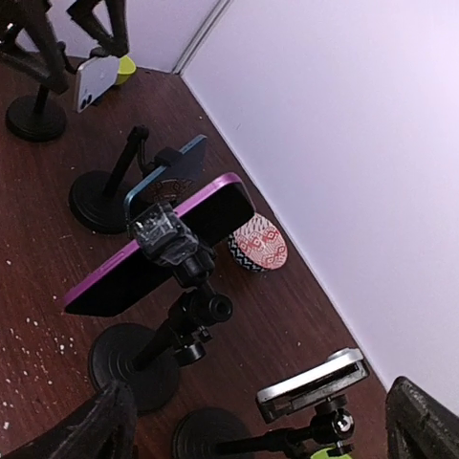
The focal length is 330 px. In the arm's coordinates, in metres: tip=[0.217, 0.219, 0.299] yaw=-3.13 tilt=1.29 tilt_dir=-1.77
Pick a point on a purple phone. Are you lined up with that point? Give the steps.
Purple phone: at (221, 207)
Spot straight below the gripper: (95, 445)
Error right in the image ~ -0.001 m
Error up in the image ~ 0.128 m
Image right, in the arm's axes = (cos(yaw), sin(yaw)) = (cos(-3.13), sin(-3.13)) = (-1.000, -0.012)
Image up, in the arm's axes = (-sin(yaw), cos(yaw)) = (0.012, -1.000)
Move = error right * image right + error up * image up = -0.001 * (-1.000, -0.012) + 0.128 * (0.012, -1.000) = (0.003, -0.128) m
New position = tip + move = (0.217, 0.219) + (0.003, -0.128) = (0.220, 0.091) m
Length of the move = sqrt(0.003**2 + (-0.128)**2) = 0.128 m
Lined up (within 0.02 m)? 0.128 >= 0.02, so no
